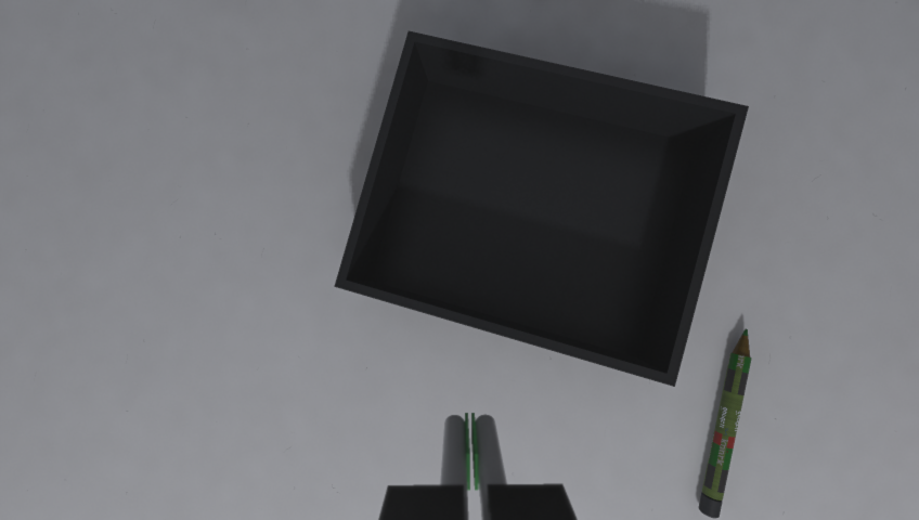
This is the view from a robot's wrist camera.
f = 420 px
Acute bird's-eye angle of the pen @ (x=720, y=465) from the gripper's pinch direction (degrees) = 77 degrees
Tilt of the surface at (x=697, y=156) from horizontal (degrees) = 90 degrees
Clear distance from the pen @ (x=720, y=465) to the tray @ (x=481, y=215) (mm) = 44 millimetres
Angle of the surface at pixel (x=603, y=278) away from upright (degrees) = 90 degrees
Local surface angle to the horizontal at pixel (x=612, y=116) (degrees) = 90 degrees
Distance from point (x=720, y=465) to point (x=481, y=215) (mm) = 197 millimetres
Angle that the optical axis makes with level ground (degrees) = 84 degrees
